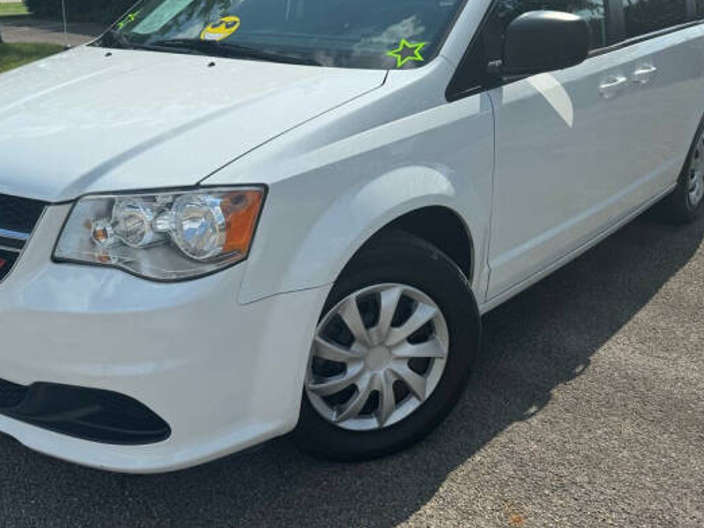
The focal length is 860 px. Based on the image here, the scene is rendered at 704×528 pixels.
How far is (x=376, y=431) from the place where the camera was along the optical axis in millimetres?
2890

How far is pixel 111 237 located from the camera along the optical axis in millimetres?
2275

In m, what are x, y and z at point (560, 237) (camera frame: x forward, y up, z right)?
(3.69, 0.11, 0.89)

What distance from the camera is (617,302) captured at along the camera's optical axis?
4376 millimetres

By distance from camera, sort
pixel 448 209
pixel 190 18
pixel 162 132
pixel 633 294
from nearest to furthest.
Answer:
pixel 162 132, pixel 448 209, pixel 190 18, pixel 633 294

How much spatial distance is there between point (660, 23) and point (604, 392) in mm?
2117

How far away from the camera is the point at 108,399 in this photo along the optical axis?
234 cm

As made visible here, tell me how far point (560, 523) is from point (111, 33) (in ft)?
9.37

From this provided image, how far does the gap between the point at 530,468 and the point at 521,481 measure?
9cm

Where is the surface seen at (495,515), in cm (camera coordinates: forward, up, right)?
(269, -77, 44)

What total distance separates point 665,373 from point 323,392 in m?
1.67

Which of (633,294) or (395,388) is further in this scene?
(633,294)

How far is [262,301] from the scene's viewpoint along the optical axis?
7.66ft

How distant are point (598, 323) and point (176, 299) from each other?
8.20 feet

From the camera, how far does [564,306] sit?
4.31 metres

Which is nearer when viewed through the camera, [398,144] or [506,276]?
[398,144]

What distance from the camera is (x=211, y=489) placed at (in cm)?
278

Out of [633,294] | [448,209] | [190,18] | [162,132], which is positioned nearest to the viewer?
[162,132]

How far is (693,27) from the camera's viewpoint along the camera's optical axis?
4.89 metres

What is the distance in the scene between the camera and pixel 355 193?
2546 millimetres

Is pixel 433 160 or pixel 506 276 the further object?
pixel 506 276

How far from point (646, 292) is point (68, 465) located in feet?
9.87

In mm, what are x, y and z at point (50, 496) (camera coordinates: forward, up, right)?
(2726, -731, -949)
